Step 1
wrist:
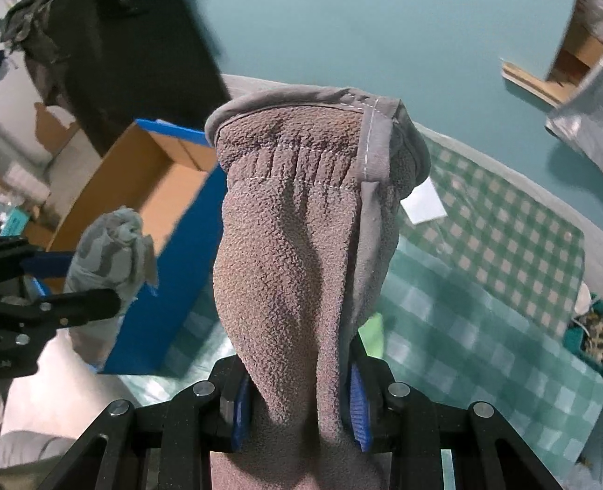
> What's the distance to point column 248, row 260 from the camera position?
about 88 mm
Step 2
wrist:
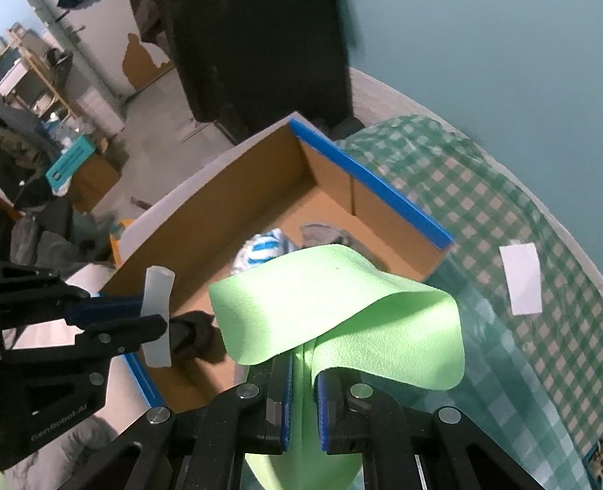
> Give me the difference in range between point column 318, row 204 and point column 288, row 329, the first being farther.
about 287 mm
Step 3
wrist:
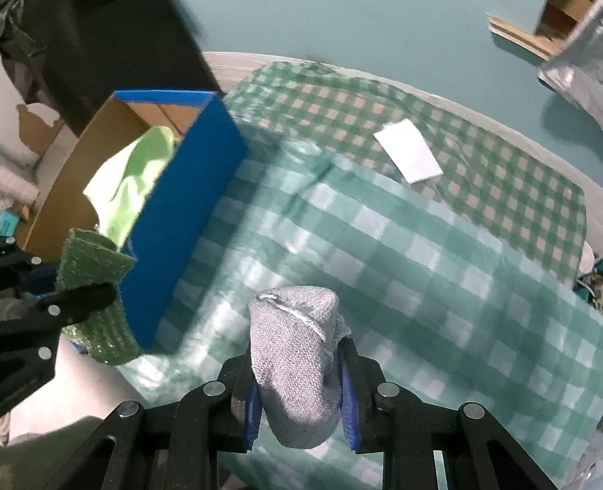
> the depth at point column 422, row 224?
about 303 mm
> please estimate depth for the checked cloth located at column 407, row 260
about 294 mm
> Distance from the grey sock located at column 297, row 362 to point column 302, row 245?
about 236 mm
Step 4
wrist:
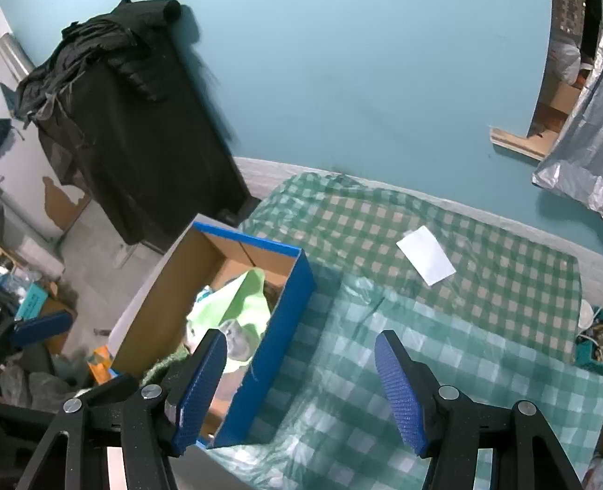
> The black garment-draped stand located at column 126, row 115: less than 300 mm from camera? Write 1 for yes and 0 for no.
0
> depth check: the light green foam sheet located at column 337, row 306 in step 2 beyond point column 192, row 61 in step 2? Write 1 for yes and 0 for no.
0
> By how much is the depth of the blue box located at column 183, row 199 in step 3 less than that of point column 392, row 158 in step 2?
494 mm
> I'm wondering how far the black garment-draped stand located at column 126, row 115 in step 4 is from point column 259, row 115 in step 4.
about 473 mm
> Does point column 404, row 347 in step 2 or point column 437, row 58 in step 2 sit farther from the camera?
point column 437, row 58 in step 2
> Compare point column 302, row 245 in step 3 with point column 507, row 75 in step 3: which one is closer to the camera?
point column 302, row 245 in step 3
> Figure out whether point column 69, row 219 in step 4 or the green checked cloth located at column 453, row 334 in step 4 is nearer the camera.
the green checked cloth located at column 453, row 334 in step 4
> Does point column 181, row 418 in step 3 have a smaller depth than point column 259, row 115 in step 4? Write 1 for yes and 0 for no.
1
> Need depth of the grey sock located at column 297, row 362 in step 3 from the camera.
about 84 mm
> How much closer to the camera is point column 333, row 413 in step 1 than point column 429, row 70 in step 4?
480 mm
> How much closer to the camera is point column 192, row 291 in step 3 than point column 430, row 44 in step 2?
261 mm
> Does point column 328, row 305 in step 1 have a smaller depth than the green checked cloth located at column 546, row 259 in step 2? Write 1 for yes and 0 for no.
1
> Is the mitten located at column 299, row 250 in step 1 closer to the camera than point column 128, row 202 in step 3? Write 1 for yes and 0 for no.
1
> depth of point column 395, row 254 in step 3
about 298 mm
